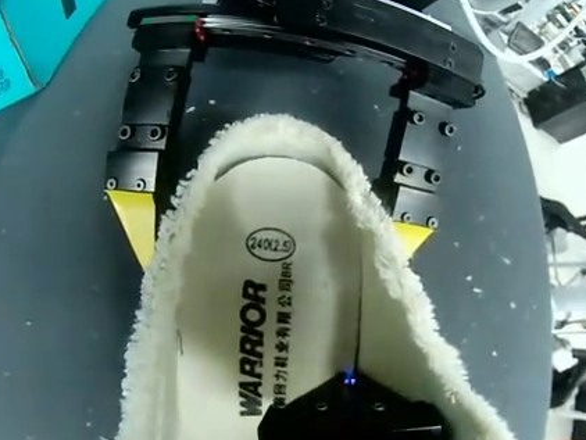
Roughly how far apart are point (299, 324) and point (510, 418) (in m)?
0.192

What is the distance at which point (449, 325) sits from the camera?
5.60 inches

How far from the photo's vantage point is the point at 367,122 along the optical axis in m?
0.165

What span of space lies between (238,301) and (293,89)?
0.122m

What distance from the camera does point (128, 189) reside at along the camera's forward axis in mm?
87

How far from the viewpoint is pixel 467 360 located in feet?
0.456

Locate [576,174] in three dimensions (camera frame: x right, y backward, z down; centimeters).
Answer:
(222.2, -153.1, -52.5)

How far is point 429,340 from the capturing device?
70 millimetres

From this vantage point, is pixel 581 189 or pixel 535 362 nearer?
pixel 535 362

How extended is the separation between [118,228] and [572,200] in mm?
2408

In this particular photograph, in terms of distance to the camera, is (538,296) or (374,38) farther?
(538,296)

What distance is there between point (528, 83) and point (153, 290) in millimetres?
2195

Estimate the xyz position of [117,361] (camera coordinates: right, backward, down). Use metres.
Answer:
(-0.082, -0.103, 0.056)

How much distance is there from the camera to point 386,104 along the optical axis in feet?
0.572

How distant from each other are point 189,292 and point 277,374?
4.2cm

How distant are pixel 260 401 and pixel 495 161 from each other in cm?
23.2

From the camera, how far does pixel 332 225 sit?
0.101 m

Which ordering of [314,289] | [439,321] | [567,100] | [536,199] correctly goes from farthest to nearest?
[567,100] → [536,199] → [439,321] → [314,289]

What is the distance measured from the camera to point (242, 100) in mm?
150

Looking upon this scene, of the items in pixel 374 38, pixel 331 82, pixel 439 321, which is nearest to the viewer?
pixel 374 38

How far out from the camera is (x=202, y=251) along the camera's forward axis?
0.325ft

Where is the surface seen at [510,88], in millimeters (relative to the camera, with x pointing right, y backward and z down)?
(1353, -1424, -976)

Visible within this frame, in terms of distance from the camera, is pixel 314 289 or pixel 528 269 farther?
pixel 528 269
